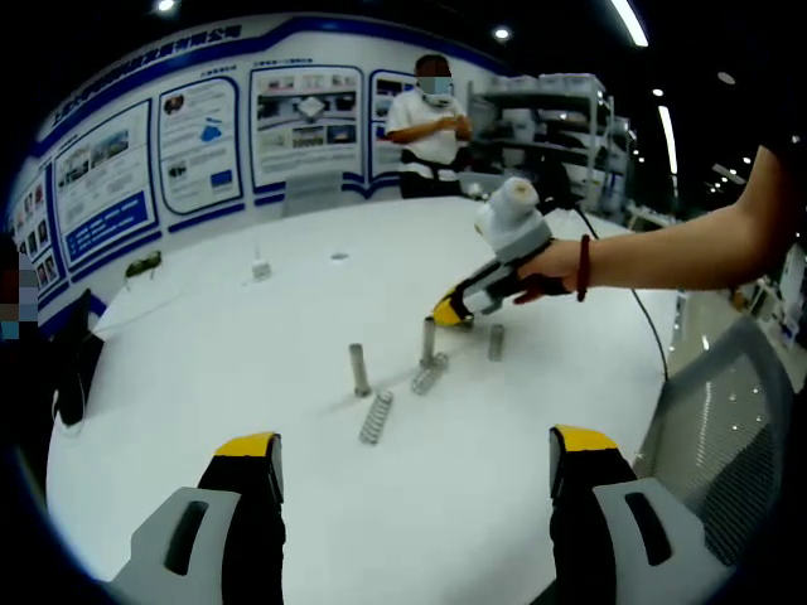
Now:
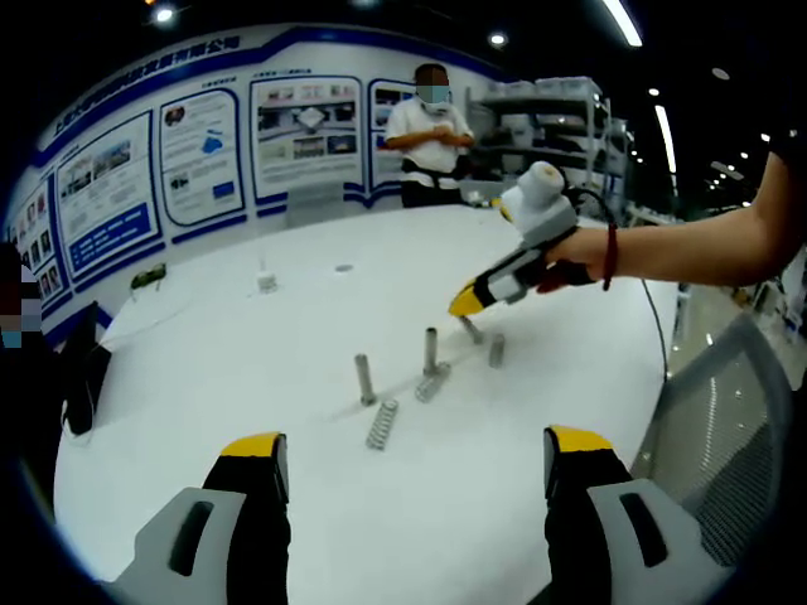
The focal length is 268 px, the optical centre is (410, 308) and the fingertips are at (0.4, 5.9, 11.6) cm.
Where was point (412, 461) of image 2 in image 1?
[408, 456]
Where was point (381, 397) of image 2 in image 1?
[376, 389]
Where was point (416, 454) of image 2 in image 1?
[412, 449]
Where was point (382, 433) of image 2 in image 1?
[376, 426]
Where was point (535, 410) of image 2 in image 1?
[533, 408]
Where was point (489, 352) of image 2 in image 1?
[489, 344]
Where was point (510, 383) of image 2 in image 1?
[508, 379]
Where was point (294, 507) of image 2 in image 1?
[287, 506]
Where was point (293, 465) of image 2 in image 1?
[287, 463]
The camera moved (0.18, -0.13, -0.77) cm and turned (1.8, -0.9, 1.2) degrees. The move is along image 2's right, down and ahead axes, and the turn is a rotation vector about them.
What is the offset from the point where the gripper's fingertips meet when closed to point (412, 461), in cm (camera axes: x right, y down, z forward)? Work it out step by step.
Match in image 1: (408, 456)
Lens distortion: too large to triangulate
Depth by eye ≈ 20.0 cm
Right of the camera ≈ 0.2 cm
Down from the camera ≈ 13.0 cm
From the fingertips = (right, down, depth) - fingertips = (0.2, 13.0, 20.0) - (0.4, 5.9, 11.6) = (-0.2, 7.1, 8.4) cm
Would closing now pinch that exact spot? no
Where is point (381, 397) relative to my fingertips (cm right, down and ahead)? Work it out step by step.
Match in image 1: (376, 389)
Lens distortion: small
Without the rotation = (376, 389) rotated by (-1.8, 0.9, -1.2) degrees = (382, 399)
Shift in y = 399 - 397 = 2 px, too small to triangulate
Depth by eye ≈ 26.6 cm
Right of the camera ≈ -3.0 cm
Down from the camera ≈ 9.2 cm
From the fingertips = (right, down, depth) - fingertips = (-3.0, 9.2, 26.6) - (0.4, 5.9, 11.6) = (-3.4, 3.3, 15.0) cm
Would closing now pinch that exact spot? no
